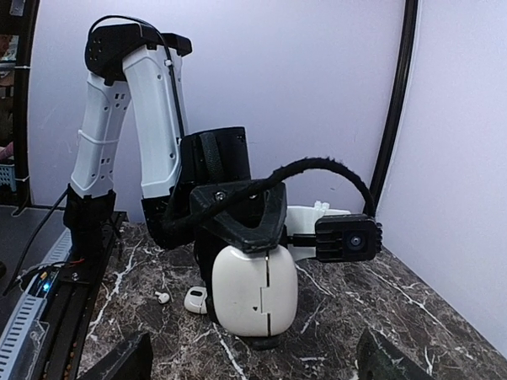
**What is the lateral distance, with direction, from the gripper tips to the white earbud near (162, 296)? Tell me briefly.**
14.7 cm to the left.

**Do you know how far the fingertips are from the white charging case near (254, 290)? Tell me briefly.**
4.6 cm.

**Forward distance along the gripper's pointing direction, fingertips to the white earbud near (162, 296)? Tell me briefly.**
25.9 cm ahead.

